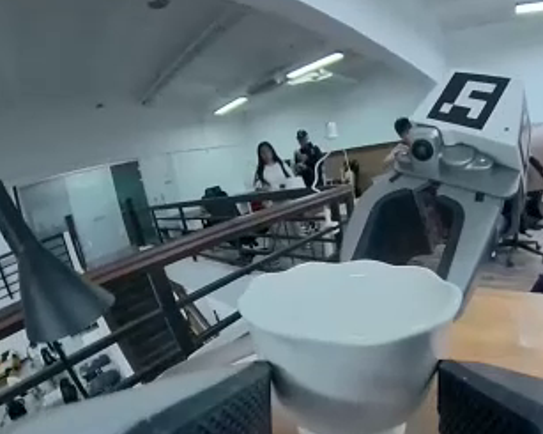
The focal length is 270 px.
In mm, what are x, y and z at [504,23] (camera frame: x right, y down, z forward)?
(3361, -3221, 2629)

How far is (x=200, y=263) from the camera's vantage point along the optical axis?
4030 mm

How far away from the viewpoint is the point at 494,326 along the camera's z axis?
44.6 cm

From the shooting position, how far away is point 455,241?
138 millimetres

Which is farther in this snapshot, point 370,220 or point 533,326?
point 533,326

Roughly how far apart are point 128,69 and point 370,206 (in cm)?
558.3

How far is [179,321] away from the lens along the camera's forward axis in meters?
1.022

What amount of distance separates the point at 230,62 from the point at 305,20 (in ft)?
12.098

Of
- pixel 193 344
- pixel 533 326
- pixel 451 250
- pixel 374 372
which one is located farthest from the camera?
pixel 193 344

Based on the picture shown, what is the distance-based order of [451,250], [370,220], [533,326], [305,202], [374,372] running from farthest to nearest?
[305,202] → [533,326] → [370,220] → [451,250] → [374,372]

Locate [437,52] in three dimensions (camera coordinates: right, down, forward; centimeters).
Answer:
(231.8, -258.4, 315.4)

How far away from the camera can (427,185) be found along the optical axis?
18.2cm

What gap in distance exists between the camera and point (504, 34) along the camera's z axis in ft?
8.809

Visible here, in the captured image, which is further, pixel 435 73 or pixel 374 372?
pixel 435 73

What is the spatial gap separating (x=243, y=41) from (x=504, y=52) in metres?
4.188

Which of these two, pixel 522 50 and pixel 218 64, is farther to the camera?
pixel 218 64

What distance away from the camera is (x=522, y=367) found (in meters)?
0.312

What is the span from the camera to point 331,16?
1523mm

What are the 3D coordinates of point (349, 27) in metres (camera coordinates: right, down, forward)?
(0.476, -1.387, 1.668)

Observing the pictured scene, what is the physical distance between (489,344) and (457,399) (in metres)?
0.579

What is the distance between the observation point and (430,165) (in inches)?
6.95

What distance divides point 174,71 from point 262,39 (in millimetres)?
1759

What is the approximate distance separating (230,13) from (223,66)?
5.549ft
